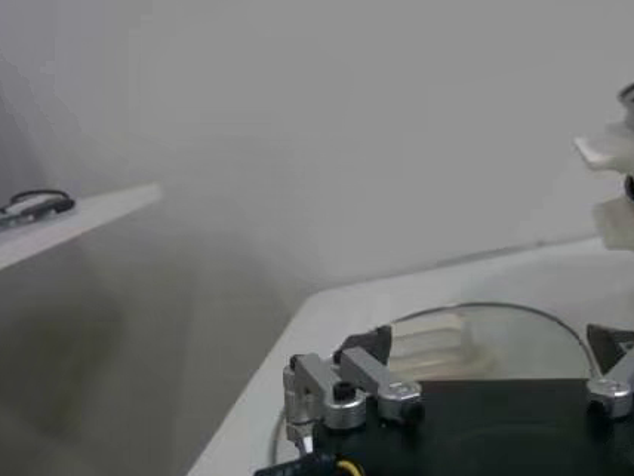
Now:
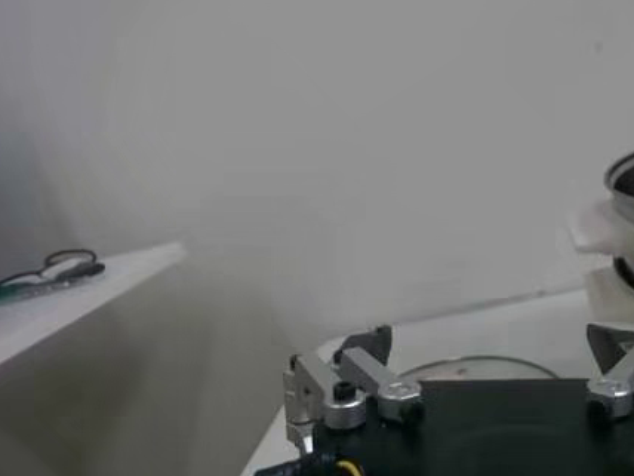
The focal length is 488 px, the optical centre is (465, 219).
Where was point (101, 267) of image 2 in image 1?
[70, 204]
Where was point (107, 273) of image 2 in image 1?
[75, 211]
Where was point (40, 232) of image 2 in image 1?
[8, 174]
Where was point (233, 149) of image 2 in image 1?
[214, 85]
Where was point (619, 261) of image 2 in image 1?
[632, 186]
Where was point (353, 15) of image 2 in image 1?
out of view
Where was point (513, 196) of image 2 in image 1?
[512, 140]
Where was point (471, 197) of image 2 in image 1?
[469, 141]
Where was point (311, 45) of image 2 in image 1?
out of view
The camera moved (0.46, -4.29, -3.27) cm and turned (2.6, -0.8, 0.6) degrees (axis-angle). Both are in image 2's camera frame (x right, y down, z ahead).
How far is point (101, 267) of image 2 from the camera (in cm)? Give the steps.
Same point in image 1: (70, 204)
Lens distortion: small
With the camera's turn undone = (70, 204) rotated by (-2.6, 0.8, -0.6) degrees = (81, 230)
Disparity in y = 230 - 267 = -37 px
Pixels from centre = 230 - 219 = 11 px
Depth = (focal length · move down - pixels from centre · move ahead) / disparity = (488 · (-4.29) - 11 · (-3.27)) / (-37) = (-2093.52 - (-35.97)) / (-37) = -2057.55 / (-37) = 55.6 cm
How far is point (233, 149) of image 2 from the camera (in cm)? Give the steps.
Same point in image 1: (214, 85)
Lens distortion: small
With the camera's turn undone = (214, 85) rotated by (-2.6, 0.8, -0.6) degrees = (224, 112)
Disparity in y = 112 - 149 = -37 px
Pixels from centre = 112 - 219 = -107 px
Depth = (focal length · move down - pixels from centre · move ahead) / disparity = (488 · (-4.29) - (-107) · (-3.27)) / (-37) = (-2093.52 - 349.89) / (-37) = -2443.41 / (-37) = 66.0 cm
